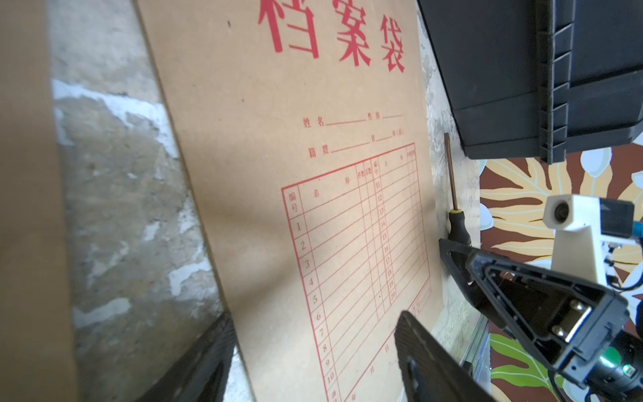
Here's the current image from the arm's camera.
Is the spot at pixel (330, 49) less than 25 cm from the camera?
yes
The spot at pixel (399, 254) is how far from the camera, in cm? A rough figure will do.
~21 cm
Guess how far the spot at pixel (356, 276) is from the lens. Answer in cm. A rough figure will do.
~16 cm
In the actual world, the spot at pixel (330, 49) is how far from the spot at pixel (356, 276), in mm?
~143 mm
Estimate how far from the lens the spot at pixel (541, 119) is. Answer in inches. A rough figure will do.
~11 in
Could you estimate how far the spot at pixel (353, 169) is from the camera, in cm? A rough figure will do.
~16 cm
